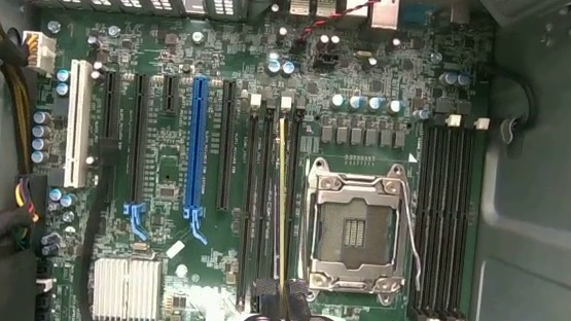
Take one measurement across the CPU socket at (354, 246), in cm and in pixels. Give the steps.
Actual size ~ 8.4 cm
Edges: (351, 291), (359, 174)
Size in pixels = sqrt((359 - 351)**2 + (291 - 174)**2) = 117 px
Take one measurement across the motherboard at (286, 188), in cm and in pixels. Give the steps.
Actual size ~ 30.7 cm
Edges: (49, 192), (480, 185)
Size in pixels = sqrt((480 - 49)**2 + (192 - 185)**2) = 431 px
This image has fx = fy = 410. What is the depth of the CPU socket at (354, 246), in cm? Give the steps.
Distance = focal length * actual size / size in pixels = 410 * 8.4 / 117 = 29.4 cm
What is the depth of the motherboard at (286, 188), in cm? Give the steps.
Distance = focal length * actual size / size in pixels = 410 * 30.7 / 431 = 29.2 cm
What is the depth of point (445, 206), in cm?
28.9
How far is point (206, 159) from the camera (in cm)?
28.7
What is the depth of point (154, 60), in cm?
28.5
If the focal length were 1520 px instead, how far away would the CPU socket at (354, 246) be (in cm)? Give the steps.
Distance = focal length * actual size / size in pixels = 1520 * 8.4 / 117 = 109.1 cm
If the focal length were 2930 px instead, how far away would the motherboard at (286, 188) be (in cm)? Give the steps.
Distance = focal length * actual size / size in pixels = 2930 * 30.7 / 431 = 208.7 cm
